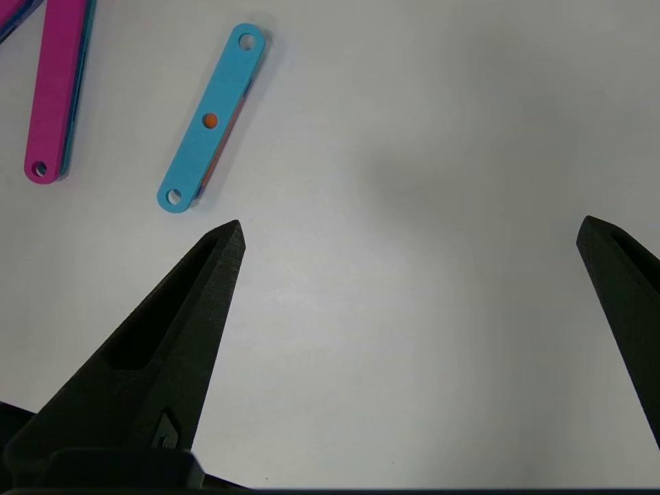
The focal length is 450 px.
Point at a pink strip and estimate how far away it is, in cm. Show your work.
Location: (47, 133)
Opposite edges: (35, 87), (73, 93)
Size in the image = √((73 - 35)² + (93 - 87)²) = 38 px
True size ≈ 2.2 cm
Depth = focal length · true size / size in the image = 450 · 2.2 / 38 = 26.1 cm
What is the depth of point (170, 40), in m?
0.27
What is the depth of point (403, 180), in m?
0.28
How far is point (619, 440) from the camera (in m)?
0.29
